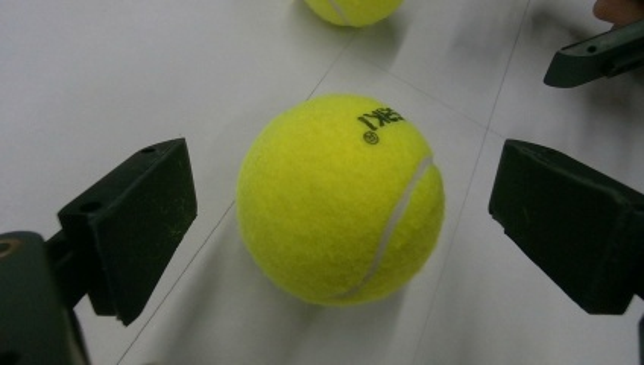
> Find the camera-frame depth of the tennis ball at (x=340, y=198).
Approximately 7.7 centimetres.
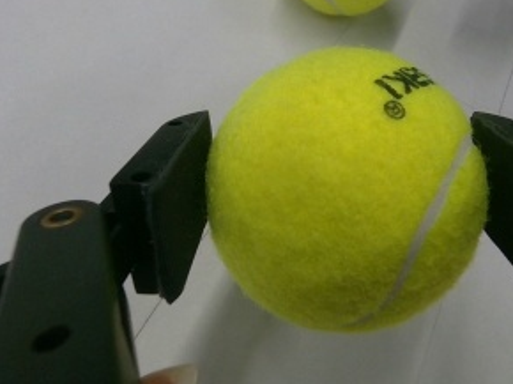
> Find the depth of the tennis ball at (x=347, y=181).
Approximately 7.5 centimetres.
